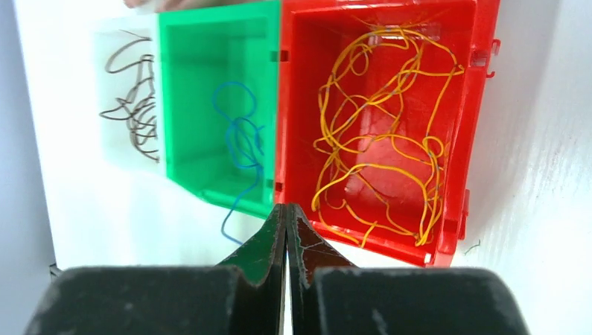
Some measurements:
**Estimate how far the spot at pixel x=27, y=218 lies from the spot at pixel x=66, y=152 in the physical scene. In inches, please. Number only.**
8.9

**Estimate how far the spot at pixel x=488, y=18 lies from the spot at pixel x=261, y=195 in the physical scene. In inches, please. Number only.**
8.5

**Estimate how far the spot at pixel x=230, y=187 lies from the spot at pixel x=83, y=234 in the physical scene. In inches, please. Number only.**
17.0

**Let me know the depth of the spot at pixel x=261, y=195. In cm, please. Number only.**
30.1

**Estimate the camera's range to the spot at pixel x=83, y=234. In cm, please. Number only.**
58.2

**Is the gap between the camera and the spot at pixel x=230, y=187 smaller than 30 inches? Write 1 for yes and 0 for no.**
1

